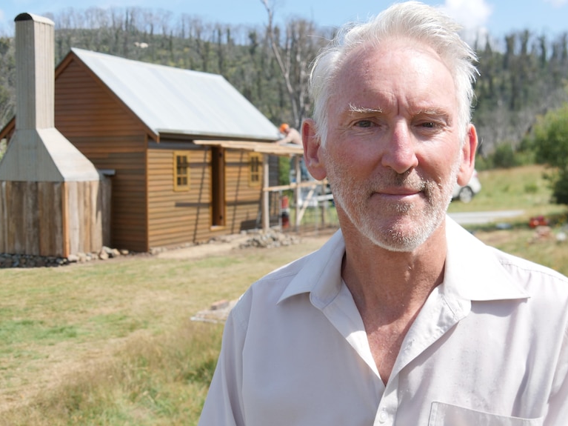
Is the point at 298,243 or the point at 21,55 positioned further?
the point at 298,243

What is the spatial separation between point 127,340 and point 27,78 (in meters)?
1.36

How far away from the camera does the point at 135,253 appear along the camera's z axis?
137 inches

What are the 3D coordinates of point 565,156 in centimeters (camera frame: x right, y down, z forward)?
(682, -136, 1478)

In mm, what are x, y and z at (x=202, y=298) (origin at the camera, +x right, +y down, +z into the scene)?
(-536, 561, 4042)

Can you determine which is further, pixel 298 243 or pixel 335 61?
pixel 298 243

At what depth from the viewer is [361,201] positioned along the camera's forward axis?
171 cm

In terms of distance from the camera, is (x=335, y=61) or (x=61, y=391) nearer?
(x=335, y=61)

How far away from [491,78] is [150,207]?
44464mm

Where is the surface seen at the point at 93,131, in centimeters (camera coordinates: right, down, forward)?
(-91, -39, 294)

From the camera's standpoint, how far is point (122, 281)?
335 cm

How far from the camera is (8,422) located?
7.12 feet

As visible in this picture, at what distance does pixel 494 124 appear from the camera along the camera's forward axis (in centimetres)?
4193

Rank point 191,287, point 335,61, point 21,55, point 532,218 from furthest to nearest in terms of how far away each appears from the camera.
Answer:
point 532,218 > point 191,287 > point 21,55 > point 335,61

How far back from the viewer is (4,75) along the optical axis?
2291mm

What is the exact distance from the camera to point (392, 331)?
5.82ft

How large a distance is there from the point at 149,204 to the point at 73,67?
2.90ft

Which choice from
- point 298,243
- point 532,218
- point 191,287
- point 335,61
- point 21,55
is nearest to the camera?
point 335,61

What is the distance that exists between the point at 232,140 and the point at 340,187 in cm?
373

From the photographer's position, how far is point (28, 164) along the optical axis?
2.25 metres

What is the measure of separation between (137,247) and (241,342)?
173 cm

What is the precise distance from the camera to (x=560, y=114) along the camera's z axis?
1506cm

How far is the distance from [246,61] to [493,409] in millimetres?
3140
